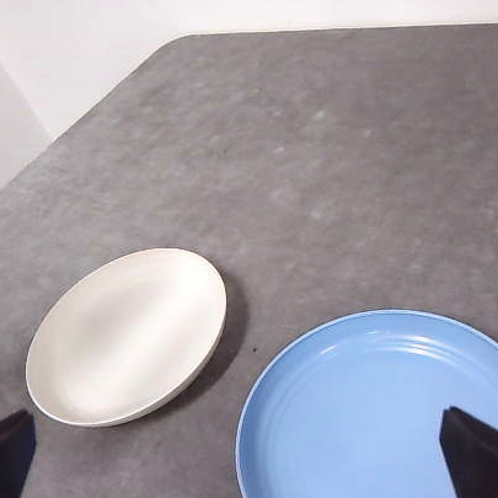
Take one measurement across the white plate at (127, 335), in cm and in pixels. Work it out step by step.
True span ~ 19.9 cm
Edge pixels: (32, 402), (221, 276)
Span in the image = sqrt((221 - 32)**2 + (402 - 276)**2) = 227 px
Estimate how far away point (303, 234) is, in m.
0.548
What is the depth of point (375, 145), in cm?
59.8
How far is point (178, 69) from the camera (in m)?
0.895
